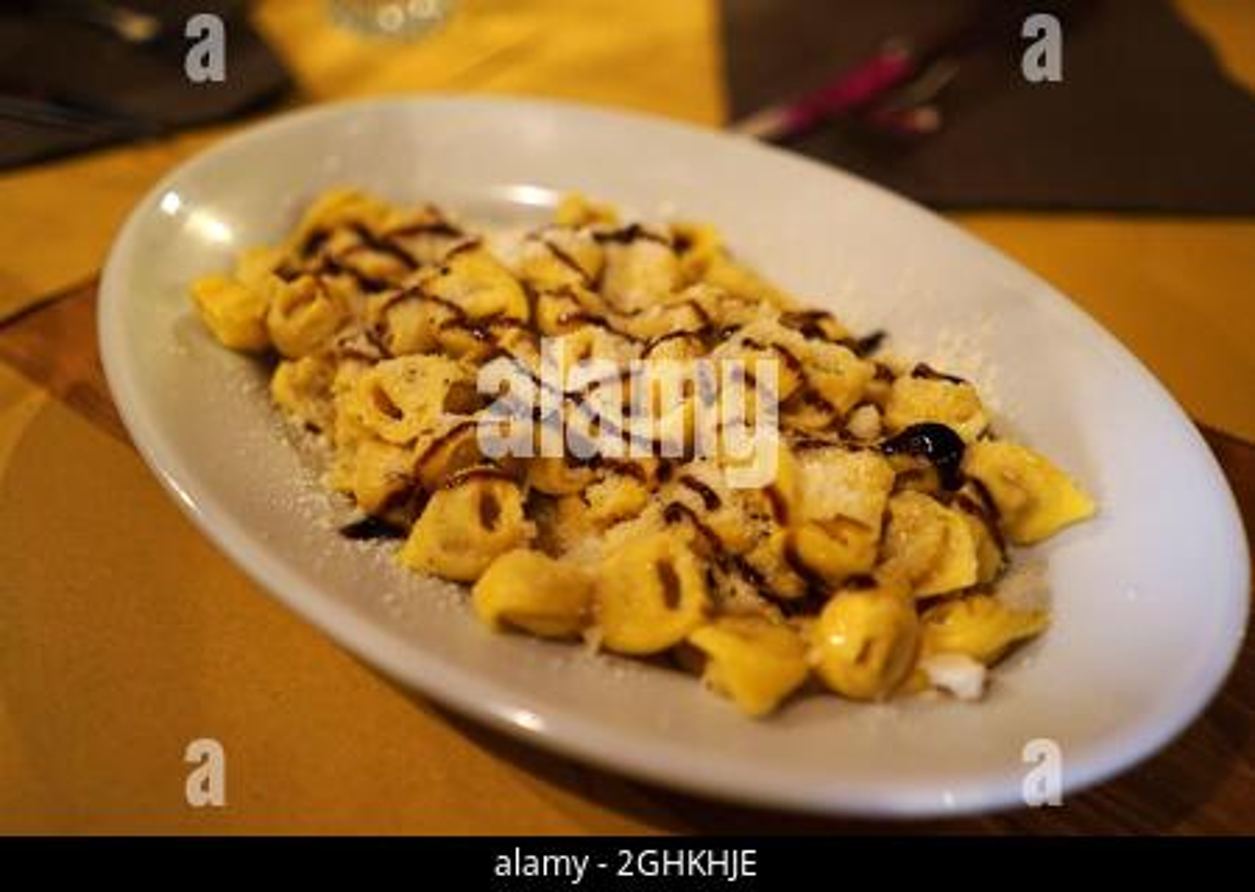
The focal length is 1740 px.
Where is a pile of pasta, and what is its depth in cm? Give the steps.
Pixel: (645, 525)
Edges: (202, 282), (1047, 617)
Size in the image = sqrt((1047 - 202)**2 + (617 - 282)**2) = 909 px
Actual size ~ 22.5 cm
Distance from the camera = focal length * actual size / size in the image = 1740 * 22.5 / 909 = 43.1 cm
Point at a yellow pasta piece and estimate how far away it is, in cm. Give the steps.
Pixel: (467, 528)
Edges: (405, 564), (520, 494)
Size in the image = sqrt((520 - 405)**2 + (564 - 494)**2) = 135 px
Actual size ~ 3.2 cm
Distance from the camera = focal length * actual size / size in the image = 1740 * 3.2 / 135 = 41.2 cm
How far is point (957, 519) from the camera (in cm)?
41.6
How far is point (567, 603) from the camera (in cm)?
39.4
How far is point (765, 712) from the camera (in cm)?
37.7
